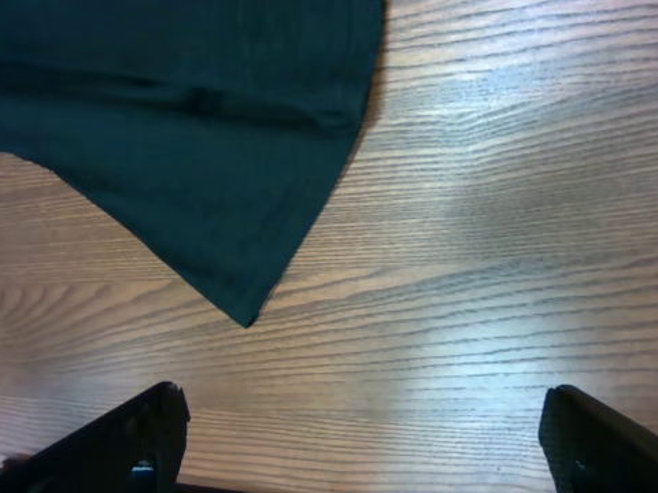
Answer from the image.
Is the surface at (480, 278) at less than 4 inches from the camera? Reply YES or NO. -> NO.
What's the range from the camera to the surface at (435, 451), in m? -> The depth is 0.321 meters.
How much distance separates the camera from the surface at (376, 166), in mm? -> Maybe 281 millimeters.
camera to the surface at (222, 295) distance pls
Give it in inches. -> About 13.9 inches.
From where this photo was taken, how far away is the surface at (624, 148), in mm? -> Close to 224 millimeters.
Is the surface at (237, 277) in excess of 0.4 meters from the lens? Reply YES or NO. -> NO.
